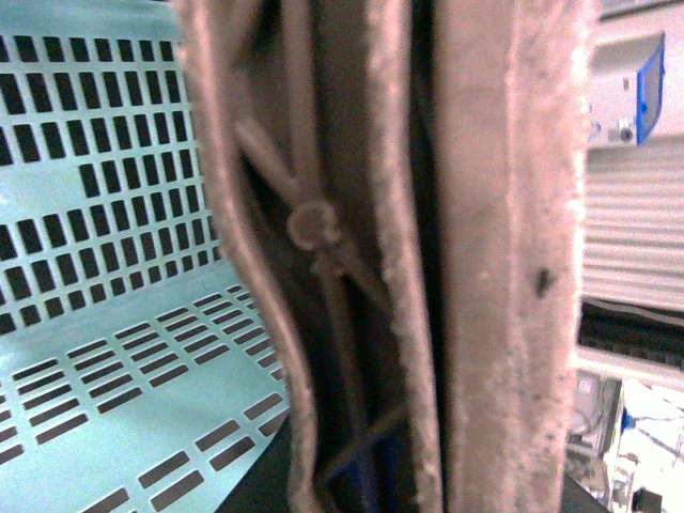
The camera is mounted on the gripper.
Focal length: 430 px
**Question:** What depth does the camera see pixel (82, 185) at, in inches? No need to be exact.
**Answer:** Roughly 6 in from the viewpoint.

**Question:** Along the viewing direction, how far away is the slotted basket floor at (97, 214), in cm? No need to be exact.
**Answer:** About 15 cm from the camera.

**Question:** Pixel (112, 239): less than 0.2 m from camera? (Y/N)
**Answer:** Y

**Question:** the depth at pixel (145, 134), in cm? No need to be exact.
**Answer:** I'd say 15 cm.

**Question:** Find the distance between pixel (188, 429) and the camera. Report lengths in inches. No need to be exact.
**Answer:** Roughly 5 in.

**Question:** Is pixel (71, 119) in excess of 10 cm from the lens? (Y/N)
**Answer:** Y

